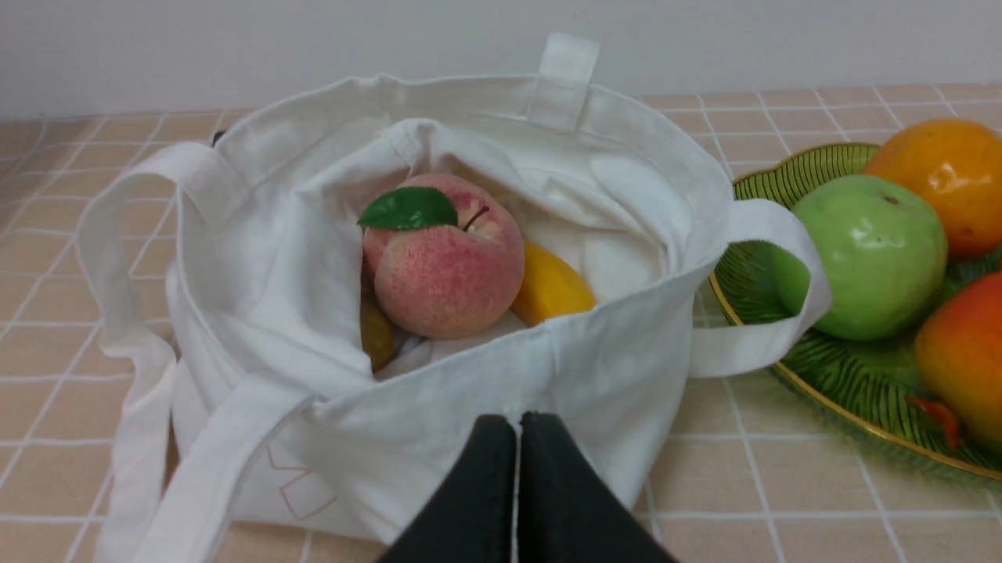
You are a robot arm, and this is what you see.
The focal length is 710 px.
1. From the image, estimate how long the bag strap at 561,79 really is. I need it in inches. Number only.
1.6
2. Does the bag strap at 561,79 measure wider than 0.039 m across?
Nope.
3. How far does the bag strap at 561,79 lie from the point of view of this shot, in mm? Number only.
318
